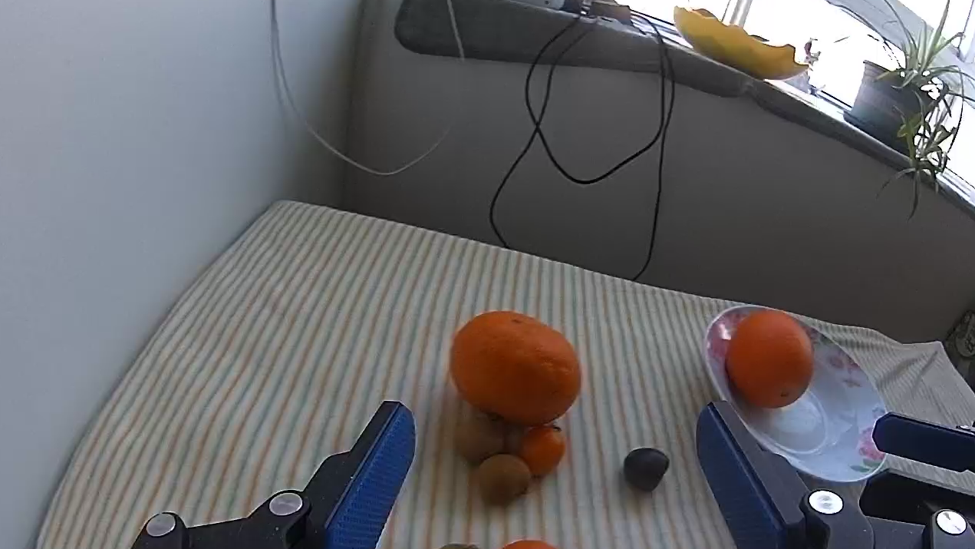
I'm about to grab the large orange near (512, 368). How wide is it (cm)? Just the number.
7.1

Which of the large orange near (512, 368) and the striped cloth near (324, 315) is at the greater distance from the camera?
striped cloth

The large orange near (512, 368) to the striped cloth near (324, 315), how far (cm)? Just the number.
14.7

